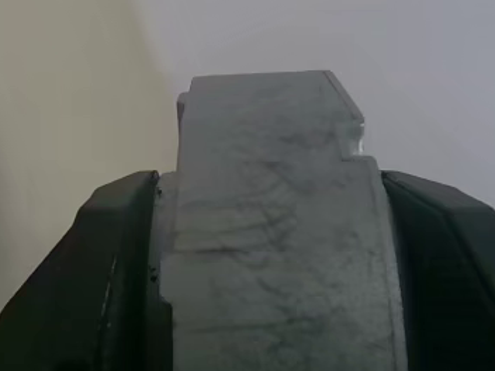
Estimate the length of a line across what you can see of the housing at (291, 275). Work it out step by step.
Real size: about 2.9 cm
Edges: (161, 286), (396, 267)
Size in pixels = sqrt((396 - 161)^2 + (286 - 267)^2) = 236 px
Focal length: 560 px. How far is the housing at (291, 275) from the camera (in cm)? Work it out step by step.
Distance = focal length * real size / size in pixels = 560 * 2.9 / 236 = 6.9 cm
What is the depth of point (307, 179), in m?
0.077
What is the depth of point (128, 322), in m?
0.070
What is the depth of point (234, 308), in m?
0.065
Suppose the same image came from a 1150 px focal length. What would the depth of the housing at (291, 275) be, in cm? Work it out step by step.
Distance = focal length * real size / size in pixels = 1150 * 2.9 / 236 = 14.1 cm
